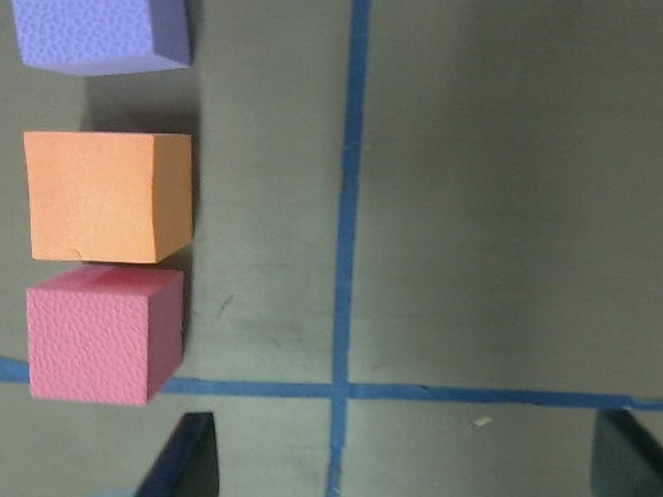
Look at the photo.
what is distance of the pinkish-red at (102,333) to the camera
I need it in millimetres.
313 millimetres
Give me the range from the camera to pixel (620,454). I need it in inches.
4.9 inches
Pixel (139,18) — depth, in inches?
10.8 inches
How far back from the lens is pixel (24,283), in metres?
0.373 metres
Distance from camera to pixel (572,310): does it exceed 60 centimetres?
nope
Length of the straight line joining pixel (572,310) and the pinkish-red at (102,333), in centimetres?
25.7 centimetres
